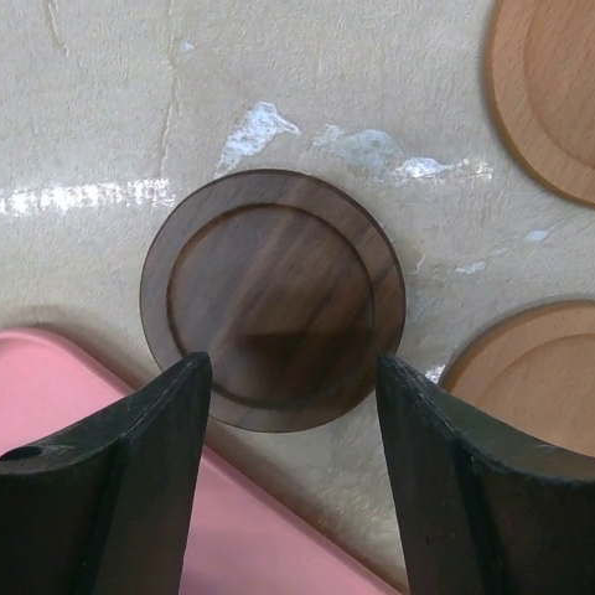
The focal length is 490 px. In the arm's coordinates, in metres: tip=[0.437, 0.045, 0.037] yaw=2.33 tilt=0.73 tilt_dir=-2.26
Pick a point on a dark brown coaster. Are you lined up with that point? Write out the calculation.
Dark brown coaster: at (270, 275)
Going straight down, the gripper lands at: (297, 351)
Gap right in the image: about -0.009 m
Gap up in the image: about 0.025 m
Image right, in the arm's axes = (cos(yaw), sin(yaw)) = (cos(2.33), sin(2.33)) = (-0.688, 0.725)
Image up, in the arm's axes = (-sin(yaw), cos(yaw)) = (-0.725, -0.688)
Move = gap right * image right + gap up * image up = -0.009 * (-0.688, 0.725) + 0.025 * (-0.725, -0.688) = (-0.012, -0.024) m
New position = tip + move = (0.437, 0.045) + (-0.012, -0.024) = (0.425, 0.021) m
Length of the move = sqrt((-0.012)^2 + (-0.024)^2) = 0.027 m
Lined up (within 0.02 m)? 0.027 >= 0.02, so no
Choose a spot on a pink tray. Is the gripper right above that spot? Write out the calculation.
Pink tray: at (15, 387)
Going straight down, the gripper lands at: (297, 351)
Gap right in the image: about -0.108 m
Gap up in the image: about -0.018 m
Image right, in the arm's axes = (cos(yaw), sin(yaw)) = (cos(2.33), sin(2.33)) = (-0.688, 0.725)
Image up, in the arm's axes = (-sin(yaw), cos(yaw)) = (-0.725, -0.688)
Move = gap right * image right + gap up * image up = -0.108 * (-0.688, 0.725) + (-0.018) * (-0.725, -0.688) = (0.087, -0.066) m
New position = tip + move = (0.437, 0.045) + (0.087, -0.066) = (0.524, -0.021) m
Length of the move = sqrt(0.087^2 + (-0.066)^2) = 0.109 m
Lined up (within 0.02 m)? 0.109 >= 0.02, so no
